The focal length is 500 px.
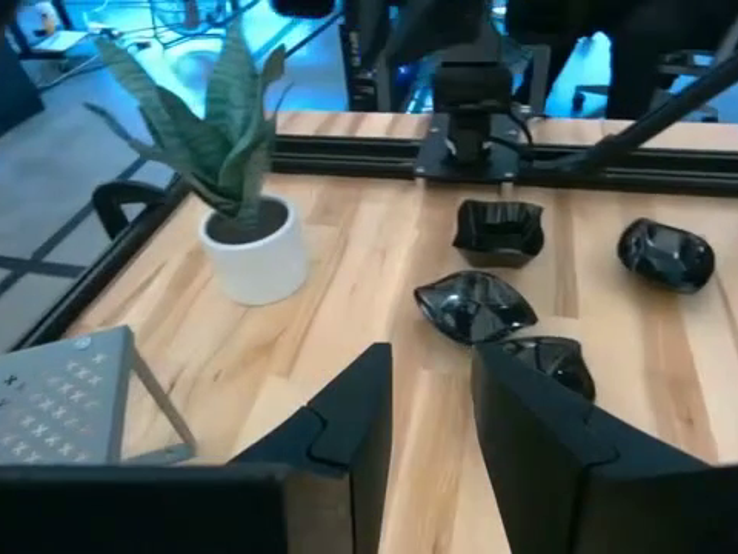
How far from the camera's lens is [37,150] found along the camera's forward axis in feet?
9.859

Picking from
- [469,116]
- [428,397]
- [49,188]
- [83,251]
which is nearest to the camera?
[428,397]

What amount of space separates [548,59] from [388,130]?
3.976ft

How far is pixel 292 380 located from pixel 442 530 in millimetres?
175

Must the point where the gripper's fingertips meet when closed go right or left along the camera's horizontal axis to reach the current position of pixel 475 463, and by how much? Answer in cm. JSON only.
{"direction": "right", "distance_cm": 6.4}

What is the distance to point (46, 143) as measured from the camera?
3066 millimetres

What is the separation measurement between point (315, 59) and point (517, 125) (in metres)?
3.069

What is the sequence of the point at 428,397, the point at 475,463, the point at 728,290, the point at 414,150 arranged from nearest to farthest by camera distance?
the point at 475,463 → the point at 428,397 → the point at 728,290 → the point at 414,150

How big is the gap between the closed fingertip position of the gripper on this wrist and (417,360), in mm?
332

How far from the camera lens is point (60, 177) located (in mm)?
2717

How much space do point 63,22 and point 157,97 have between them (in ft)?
16.413

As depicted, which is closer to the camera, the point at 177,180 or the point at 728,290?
the point at 728,290

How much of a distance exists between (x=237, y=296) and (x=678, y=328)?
414 millimetres

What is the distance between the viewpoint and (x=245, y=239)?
1.562 ft

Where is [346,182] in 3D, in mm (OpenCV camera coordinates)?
(-29, -125, 664)

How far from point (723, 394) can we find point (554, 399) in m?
0.398

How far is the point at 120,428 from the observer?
10.33 inches

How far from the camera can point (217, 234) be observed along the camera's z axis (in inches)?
19.19

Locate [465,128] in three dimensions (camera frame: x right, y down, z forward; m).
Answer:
(0.116, -0.179, 0.597)

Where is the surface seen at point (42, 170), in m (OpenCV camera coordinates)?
(-1.806, -0.592, 2.813)

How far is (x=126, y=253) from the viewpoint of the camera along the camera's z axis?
589 millimetres

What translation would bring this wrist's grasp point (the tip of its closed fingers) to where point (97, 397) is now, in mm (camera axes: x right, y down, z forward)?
(-159, 44, 161)

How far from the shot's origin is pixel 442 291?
46.0cm

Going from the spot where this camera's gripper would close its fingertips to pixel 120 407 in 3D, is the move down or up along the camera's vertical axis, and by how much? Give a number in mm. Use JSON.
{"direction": "down", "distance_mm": 49}

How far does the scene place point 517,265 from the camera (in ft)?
1.649

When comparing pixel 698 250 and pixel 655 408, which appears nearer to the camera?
pixel 655 408

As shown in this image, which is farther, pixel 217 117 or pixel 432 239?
pixel 432 239
